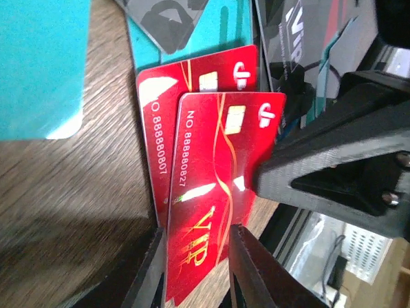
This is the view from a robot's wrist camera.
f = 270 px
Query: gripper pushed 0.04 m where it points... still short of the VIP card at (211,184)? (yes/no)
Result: No.
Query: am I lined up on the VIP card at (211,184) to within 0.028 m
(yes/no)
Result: Yes.
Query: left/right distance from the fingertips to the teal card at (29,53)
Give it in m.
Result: Best guess: 0.032 m left.
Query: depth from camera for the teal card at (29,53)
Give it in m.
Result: The depth is 0.050 m.
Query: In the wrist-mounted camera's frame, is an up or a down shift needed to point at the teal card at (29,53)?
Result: Head up to aim at the teal card at (29,53).
